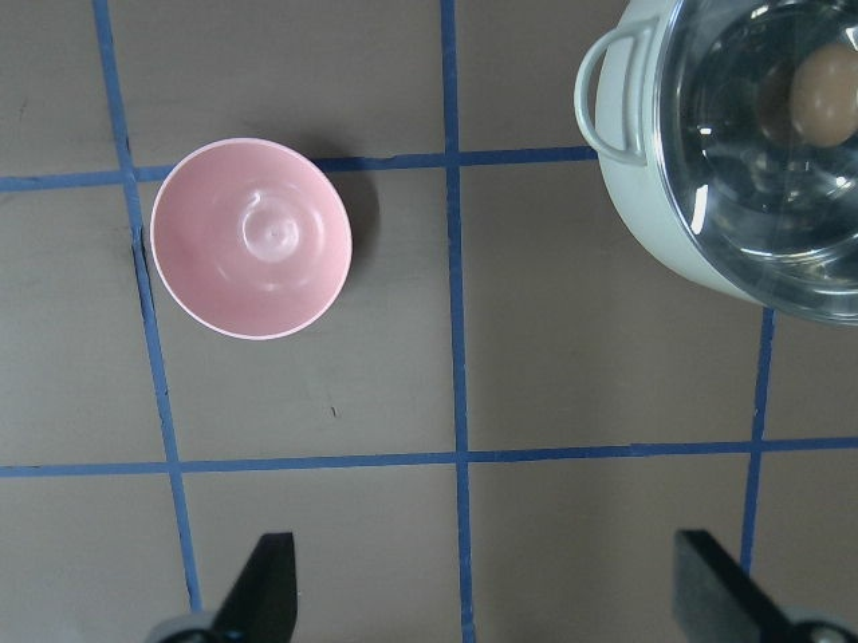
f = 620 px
gripper approach distance the egg near (823, 94) (inches)	8.7
up/down move to align with the egg near (823, 94) (tool frame) (inches; positive means down)	-6.7
fingers-to-lid near (758, 83) vertical offset, tool frame (inches; positive means down)	-7.2
gripper approach offset of the lid near (758, 83) (inches)	9.5
the egg near (823, 94) horizontal side vs hand	right
TCP lateral offset to the lid near (758, 83) (inches; positive means right)	+7.5
